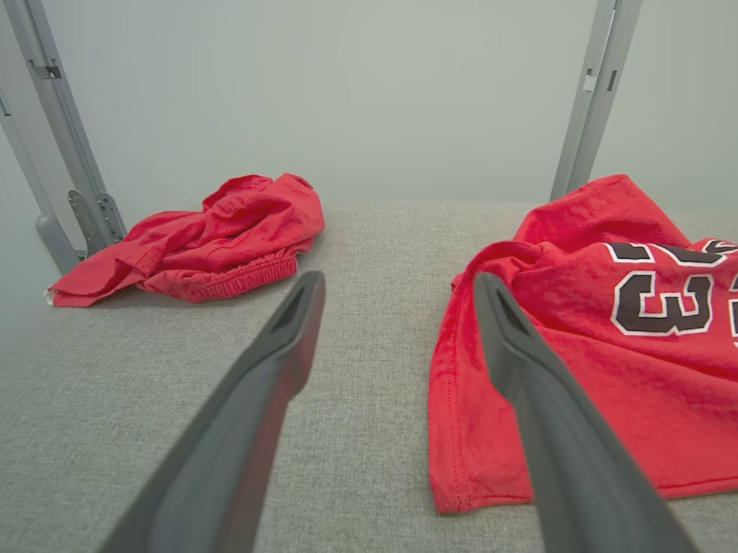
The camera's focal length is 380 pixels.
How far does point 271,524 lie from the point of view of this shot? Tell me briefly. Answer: Roughly 18.0 cm from the viewpoint.
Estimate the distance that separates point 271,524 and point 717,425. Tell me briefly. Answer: Around 24.3 cm, point to point.
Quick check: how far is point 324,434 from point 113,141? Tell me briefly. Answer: Best guess: 82.5 cm.
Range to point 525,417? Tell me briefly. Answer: It's about 7.3 cm away.
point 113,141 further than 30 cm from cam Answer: Yes.
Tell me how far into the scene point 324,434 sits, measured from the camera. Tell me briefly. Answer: Approximately 21.2 cm.
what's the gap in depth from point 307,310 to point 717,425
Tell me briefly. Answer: 10.5 cm behind.
